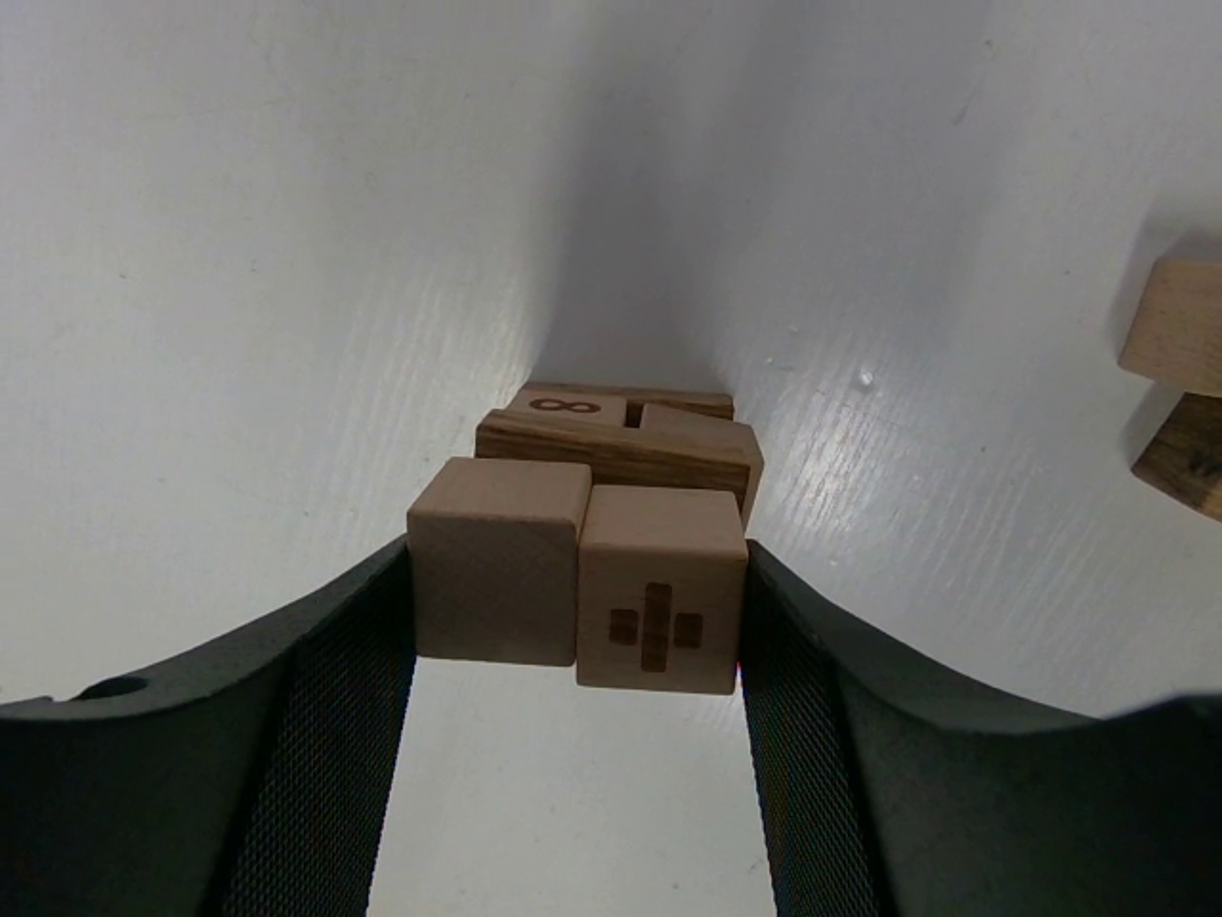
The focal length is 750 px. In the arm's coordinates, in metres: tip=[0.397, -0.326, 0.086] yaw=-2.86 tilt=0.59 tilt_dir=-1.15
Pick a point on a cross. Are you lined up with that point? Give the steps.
Cross: at (661, 593)
Going straight down, the gripper lands at: (578, 552)
Error right in the image ≈ 0.017 m
Error up in the image ≈ 0.000 m
Image right, in the arm's axes = (cos(yaw), sin(yaw)) = (cos(-2.86), sin(-2.86)) = (-0.961, -0.278)
Image up, in the arm's axes = (-sin(yaw), cos(yaw)) = (0.278, -0.961)
Move = error right × image right + error up × image up = 0.017 × (-0.961, -0.278) + 0.000 × (0.278, -0.961) = (-0.016, -0.005) m
New position = tip + move = (0.397, -0.326) + (-0.016, -0.005) = (0.381, -0.331) m
Distance to move = √((-0.016)² + (-0.005)²) = 0.017 m
Lined up (within 0.02 m)? 0.017 < 0.02, so yes
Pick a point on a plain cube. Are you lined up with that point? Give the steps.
Plain cube: at (497, 558)
Going straight down, the gripper lands at: (578, 552)
Error right in the image ≈ -0.012 m
Error up in the image ≈ 0.006 m
Image right, in the arm's axes = (cos(yaw), sin(yaw)) = (cos(-2.86), sin(-2.86)) = (-0.961, -0.278)
Image up, in the arm's axes = (-sin(yaw), cos(yaw)) = (0.278, -0.961)
Move = error right × image right + error up × image up = -0.012 × (-0.961, -0.278) + 0.006 × (0.278, -0.961) = (0.013, -0.002) m
New position = tip + move = (0.397, -0.326) + (0.013, -0.002) = (0.410, -0.328) m
Distance to move = √(0.013² + (-0.002)²) = 0.013 m
Lined up (within 0.02 m)? 0.013 < 0.02, so yes
